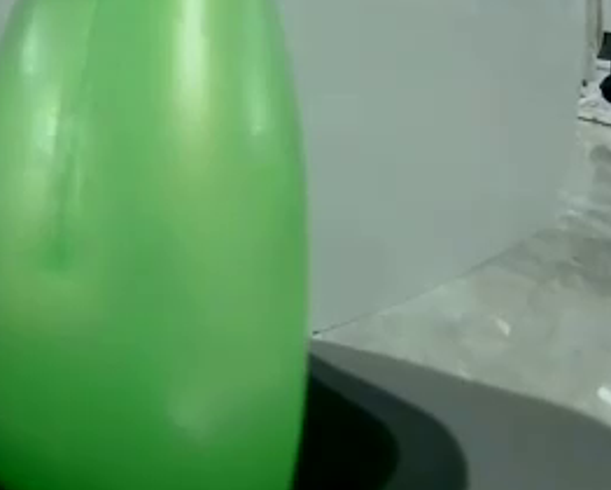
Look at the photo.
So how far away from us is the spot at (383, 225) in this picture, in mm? Approx. 242 mm
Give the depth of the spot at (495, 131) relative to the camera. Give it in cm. Approx. 29.3 cm
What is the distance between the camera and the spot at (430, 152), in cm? Approx. 25.2 cm
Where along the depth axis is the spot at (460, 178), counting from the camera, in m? Approx. 0.277 m
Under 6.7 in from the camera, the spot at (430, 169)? Nope
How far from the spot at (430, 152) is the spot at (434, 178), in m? Approx. 0.019 m
